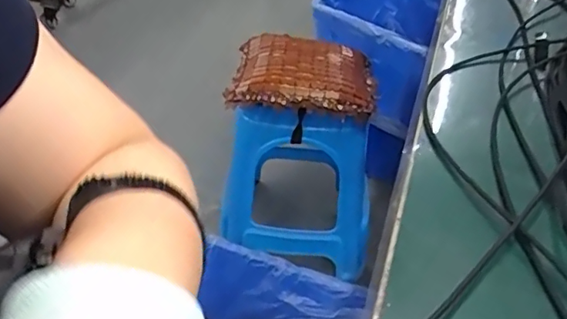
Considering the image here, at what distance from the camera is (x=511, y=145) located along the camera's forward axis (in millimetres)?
500

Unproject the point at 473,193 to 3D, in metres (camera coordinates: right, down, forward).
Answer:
(0.149, 0.027, 0.425)

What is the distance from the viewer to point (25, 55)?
25.9 centimetres

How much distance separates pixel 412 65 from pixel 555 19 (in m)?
0.391

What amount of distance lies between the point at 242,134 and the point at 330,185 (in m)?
0.430

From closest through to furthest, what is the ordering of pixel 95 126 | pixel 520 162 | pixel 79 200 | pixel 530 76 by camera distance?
pixel 79 200
pixel 95 126
pixel 520 162
pixel 530 76

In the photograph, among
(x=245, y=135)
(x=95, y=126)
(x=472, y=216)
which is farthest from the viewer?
(x=245, y=135)

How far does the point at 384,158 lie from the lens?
1.348m

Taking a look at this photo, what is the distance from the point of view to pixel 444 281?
361 millimetres

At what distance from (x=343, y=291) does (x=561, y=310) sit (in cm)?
65.8

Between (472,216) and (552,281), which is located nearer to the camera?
(552,281)

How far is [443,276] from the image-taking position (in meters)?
0.366

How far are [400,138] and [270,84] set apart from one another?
0.403 metres

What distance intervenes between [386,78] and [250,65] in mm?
319

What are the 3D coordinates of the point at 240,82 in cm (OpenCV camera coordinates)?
(-8.4, -15.2, 106.5)

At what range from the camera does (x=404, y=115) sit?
122.8 centimetres

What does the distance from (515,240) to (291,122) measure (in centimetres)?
70.9

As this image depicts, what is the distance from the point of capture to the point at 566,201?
421 millimetres

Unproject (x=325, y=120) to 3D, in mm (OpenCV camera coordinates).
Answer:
(81, -75, 1042)

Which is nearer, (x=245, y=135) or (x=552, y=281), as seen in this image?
(x=552, y=281)

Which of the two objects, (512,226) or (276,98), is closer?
(512,226)

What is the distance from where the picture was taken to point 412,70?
1.128 m

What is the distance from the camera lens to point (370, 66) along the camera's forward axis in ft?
3.836
